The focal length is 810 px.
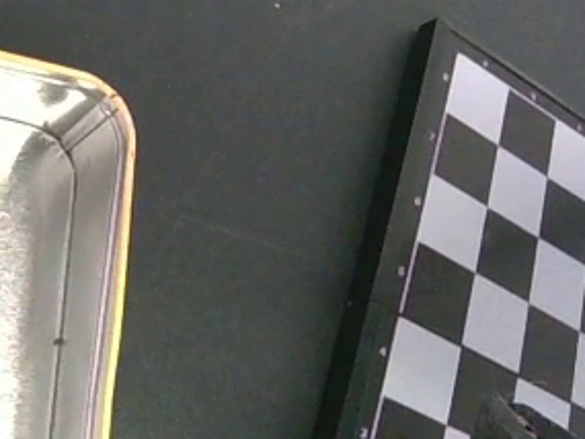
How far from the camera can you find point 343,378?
309mm

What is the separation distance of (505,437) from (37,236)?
204 millimetres

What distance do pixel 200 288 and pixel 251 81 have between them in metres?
0.089

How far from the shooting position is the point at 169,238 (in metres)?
0.291

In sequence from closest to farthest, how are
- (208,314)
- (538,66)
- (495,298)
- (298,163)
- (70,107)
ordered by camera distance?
1. (70,107)
2. (208,314)
3. (298,163)
4. (495,298)
5. (538,66)

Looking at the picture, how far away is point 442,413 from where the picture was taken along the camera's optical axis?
1.061 feet

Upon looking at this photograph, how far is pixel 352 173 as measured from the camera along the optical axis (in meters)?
0.344

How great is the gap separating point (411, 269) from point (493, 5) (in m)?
0.165

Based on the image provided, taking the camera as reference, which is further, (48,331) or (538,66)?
(538,66)

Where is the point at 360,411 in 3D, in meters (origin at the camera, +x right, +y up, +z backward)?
(0.023, -0.069, -0.303)

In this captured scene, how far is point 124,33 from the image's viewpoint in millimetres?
297

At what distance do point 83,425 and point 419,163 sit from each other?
0.609ft

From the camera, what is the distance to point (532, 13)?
0.435 meters

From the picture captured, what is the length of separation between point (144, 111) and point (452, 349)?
6.05 inches

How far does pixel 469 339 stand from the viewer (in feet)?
1.114

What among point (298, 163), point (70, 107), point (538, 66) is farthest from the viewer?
point (538, 66)

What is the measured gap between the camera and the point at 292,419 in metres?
0.304

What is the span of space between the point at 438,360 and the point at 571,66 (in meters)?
0.198

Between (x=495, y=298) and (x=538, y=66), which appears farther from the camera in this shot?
(x=538, y=66)

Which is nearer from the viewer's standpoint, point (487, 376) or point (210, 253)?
point (210, 253)

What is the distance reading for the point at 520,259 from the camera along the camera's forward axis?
0.366 metres

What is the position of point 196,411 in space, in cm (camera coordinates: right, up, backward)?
(-3.4, -6.6, -28.3)

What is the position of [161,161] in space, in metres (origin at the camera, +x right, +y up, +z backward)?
(-0.049, 0.022, -0.295)
